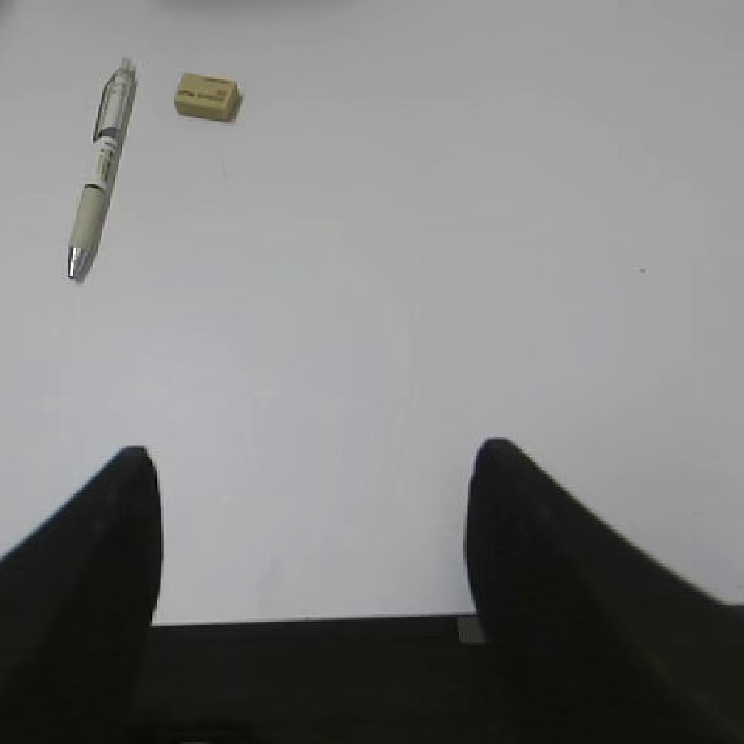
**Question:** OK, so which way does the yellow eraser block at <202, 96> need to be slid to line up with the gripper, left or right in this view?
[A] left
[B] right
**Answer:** [B]

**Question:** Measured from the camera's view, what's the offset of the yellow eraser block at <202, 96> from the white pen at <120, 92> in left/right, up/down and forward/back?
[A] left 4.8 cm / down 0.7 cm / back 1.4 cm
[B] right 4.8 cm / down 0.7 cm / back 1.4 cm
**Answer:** [B]

